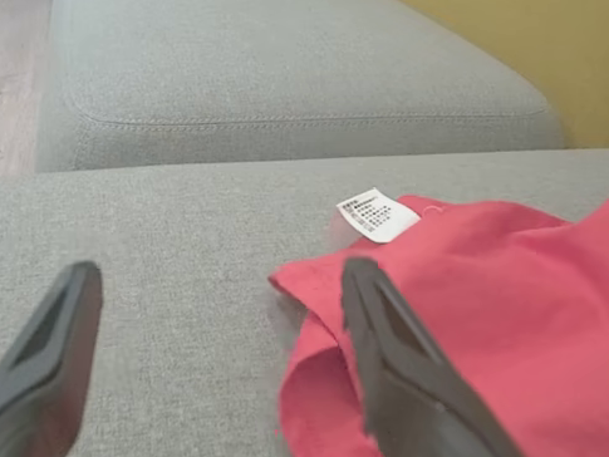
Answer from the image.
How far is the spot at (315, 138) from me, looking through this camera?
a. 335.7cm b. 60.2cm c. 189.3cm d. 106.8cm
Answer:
b.
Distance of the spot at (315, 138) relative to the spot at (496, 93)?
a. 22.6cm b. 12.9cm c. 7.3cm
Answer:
a.
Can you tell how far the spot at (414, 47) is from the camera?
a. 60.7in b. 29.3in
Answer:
b.
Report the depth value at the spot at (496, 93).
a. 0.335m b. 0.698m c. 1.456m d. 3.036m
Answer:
b.
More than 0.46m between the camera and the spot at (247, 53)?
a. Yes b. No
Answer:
a.
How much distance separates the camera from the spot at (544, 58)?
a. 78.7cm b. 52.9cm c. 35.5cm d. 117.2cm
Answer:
a.
